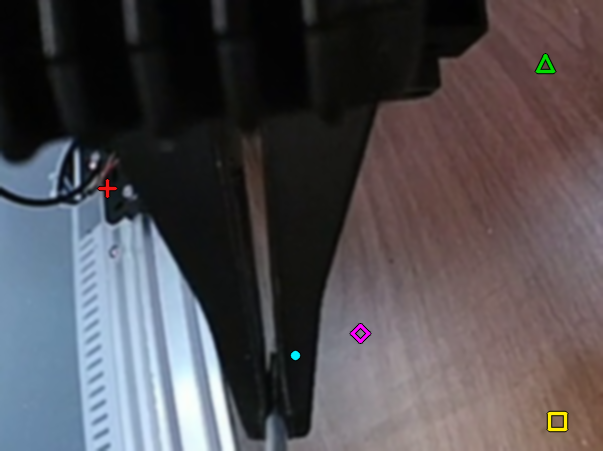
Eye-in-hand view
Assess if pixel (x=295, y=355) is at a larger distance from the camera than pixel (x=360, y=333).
No
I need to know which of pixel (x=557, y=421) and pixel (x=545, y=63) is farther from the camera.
That's pixel (x=545, y=63).
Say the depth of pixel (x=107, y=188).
About 54.0 centimetres from the camera.
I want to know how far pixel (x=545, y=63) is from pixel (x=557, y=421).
About 19.1 centimetres apart.
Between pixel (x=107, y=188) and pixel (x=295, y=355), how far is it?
My estimate is 44.1 centimetres.
